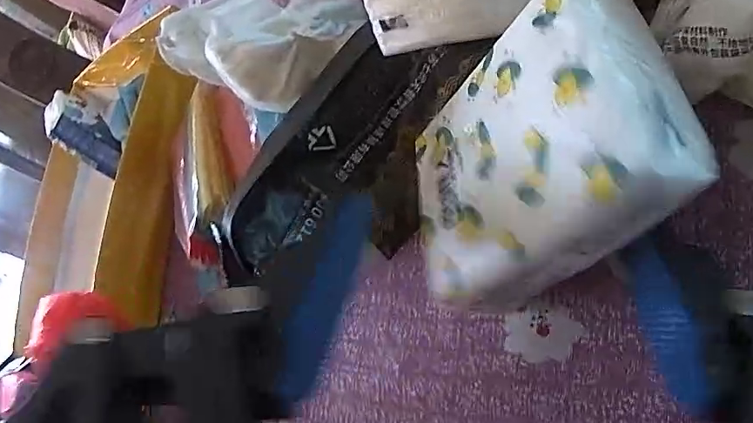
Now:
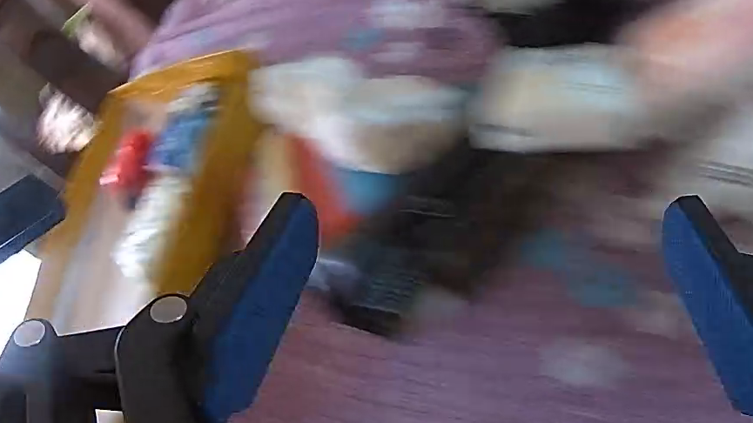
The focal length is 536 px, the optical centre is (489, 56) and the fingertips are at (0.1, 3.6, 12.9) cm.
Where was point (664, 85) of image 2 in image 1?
out of view
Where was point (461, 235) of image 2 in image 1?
[363, 170]
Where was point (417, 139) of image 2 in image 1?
[308, 61]
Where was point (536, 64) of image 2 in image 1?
out of view
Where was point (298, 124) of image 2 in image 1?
[205, 69]
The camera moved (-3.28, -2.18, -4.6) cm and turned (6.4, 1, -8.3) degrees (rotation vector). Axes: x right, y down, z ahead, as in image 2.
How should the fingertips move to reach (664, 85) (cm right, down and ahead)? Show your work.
In image 1: out of view, so can't triangulate
Estimated depth ≈ 17.6 cm
Right of the camera ≈ 6.0 cm
Down from the camera ≈ 1.0 cm
From the fingertips = (right, down, depth) - fingertips = (6.0, 1.0, 17.6) - (0.1, 3.6, 12.9) = (5.9, -2.6, 4.7) cm
Between the fingers? no
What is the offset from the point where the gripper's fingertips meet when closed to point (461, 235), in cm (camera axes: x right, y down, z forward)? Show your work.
In image 1: (363, 170)
Lens distortion: small
Corrected for the turn = (363, 170) rotated by (-6.4, -1, 8.3) degrees = (329, 214)
Disparity in x = 329 - 461 = -132 px
Pixels from centre = 329 - 489 = -160 px
Depth = (focal length * move right - pixels from centre * move ahead) / disparity = (536 * (-3.28) - (-160) * (-4.6)) / (-132) = (-1758.08 - 736) / (-132) = -2494.08 / (-132) = 18.9 cm
Right of the camera ≈ -1.0 cm
Down from the camera ≈ 6.6 cm
From the fingertips = (right, down, depth) - fingertips = (-1.0, 6.6, 18.9) - (0.1, 3.6, 12.9) = (-1.1, 3.0, 6.0) cm
Between the fingers? no
